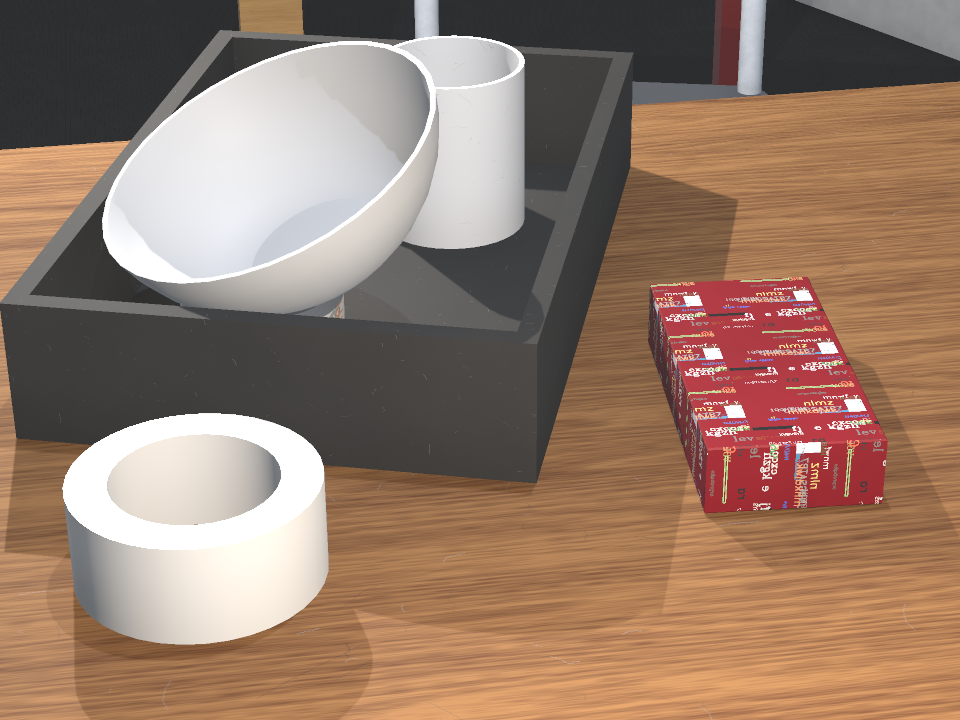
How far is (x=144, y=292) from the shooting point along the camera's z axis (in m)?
1.23

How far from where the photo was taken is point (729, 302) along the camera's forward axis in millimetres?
1140

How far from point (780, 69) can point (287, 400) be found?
2971mm

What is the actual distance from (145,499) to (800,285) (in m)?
0.37

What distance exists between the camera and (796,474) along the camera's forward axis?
1022mm

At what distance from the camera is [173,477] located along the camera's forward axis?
100.9 cm

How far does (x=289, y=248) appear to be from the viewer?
115.7cm

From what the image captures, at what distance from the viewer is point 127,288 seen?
121.2cm

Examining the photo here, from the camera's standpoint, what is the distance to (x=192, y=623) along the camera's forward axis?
36.88 inches

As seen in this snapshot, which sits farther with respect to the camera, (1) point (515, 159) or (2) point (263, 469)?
(1) point (515, 159)

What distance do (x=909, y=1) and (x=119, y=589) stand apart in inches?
129.17

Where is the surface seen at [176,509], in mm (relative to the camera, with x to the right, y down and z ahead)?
(-139, 69, 1018)

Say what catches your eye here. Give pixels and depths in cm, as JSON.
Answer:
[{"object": "bowl", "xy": [280, 180], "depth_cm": 118.9}]

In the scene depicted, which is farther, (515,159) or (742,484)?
(515,159)

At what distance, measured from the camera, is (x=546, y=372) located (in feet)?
3.47

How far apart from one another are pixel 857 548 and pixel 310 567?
0.812ft

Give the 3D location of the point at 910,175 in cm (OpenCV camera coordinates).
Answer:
(26.5, -11.4, 136.5)

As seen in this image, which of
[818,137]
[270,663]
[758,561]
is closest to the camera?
[270,663]
